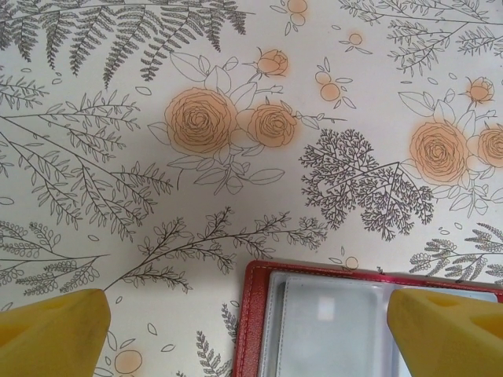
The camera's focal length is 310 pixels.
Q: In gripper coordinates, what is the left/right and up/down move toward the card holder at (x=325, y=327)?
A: Move the gripper 3.6 cm right and 6.6 cm down.
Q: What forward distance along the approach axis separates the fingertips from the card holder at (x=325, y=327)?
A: I'd say 4.5 cm.
